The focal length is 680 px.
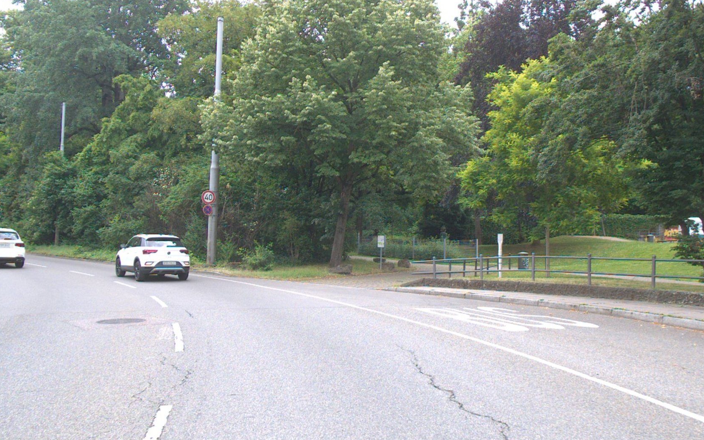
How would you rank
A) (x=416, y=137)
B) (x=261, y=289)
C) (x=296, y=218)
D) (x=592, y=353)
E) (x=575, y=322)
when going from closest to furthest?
(x=592, y=353) → (x=575, y=322) → (x=261, y=289) → (x=416, y=137) → (x=296, y=218)

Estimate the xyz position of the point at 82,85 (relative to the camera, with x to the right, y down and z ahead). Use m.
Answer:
(-19.67, -9.30, 50.01)

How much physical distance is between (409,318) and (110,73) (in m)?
41.6

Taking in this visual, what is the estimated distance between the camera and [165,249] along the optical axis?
23.0 metres

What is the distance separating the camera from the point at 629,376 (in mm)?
7235

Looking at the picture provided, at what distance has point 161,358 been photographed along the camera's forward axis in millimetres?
8607

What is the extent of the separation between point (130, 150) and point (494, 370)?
117 feet

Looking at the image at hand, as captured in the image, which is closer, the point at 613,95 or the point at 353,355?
the point at 353,355

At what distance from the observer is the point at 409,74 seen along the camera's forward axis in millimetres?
26769

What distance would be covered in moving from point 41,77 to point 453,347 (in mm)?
47122

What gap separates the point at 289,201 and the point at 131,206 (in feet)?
36.3

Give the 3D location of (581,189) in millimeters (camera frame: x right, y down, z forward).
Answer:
(7957, -1018, 23567)

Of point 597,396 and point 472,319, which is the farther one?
point 472,319

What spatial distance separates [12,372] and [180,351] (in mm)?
2030

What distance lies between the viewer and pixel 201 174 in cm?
3370

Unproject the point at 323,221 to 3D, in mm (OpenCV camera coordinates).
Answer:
(-1332, 63, 31410)

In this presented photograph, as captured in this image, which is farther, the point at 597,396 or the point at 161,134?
the point at 161,134

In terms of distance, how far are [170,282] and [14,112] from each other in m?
34.9

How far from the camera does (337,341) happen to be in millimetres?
9876

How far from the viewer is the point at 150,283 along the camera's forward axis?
2307 cm

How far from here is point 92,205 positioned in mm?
40946

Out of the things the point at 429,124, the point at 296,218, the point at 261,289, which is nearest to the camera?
the point at 261,289

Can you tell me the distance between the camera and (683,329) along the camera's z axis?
1112cm
